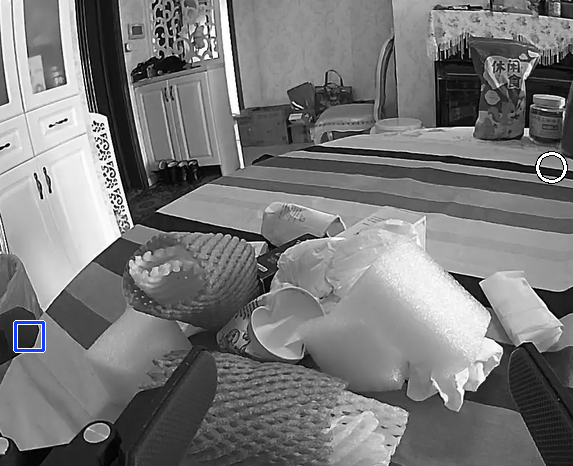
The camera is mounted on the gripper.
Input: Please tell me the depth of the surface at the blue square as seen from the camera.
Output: Seen from the camera, the surface at the blue square lies at a depth of 0.144 m.
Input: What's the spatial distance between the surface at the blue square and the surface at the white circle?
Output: The surface at the white circle lies at a distance from the surface at the blue square of about 0.751 m.
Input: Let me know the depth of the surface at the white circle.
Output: The surface at the white circle appears at a camera distance of 0.587 m.
